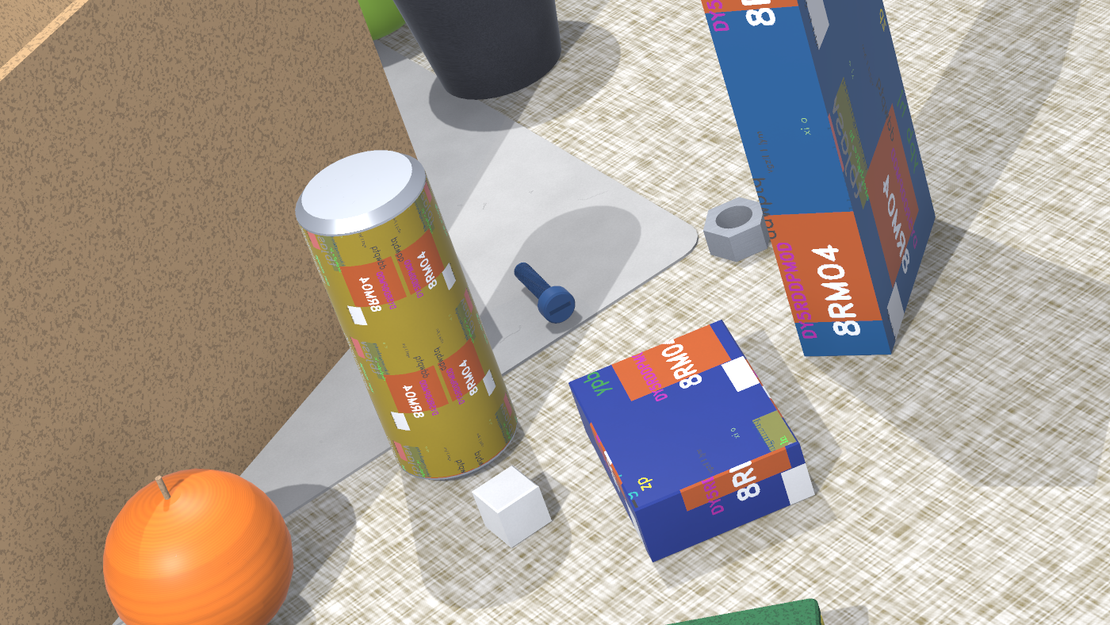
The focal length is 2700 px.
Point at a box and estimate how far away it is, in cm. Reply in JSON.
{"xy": [690, 440], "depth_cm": 103.4}
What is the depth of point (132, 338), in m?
1.08
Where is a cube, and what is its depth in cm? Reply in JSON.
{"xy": [511, 506], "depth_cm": 104.9}
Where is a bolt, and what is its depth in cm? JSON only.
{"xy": [548, 297], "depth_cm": 115.8}
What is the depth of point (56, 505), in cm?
105.4
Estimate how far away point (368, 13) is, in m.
1.38
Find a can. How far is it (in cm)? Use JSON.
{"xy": [407, 313], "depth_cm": 104.7}
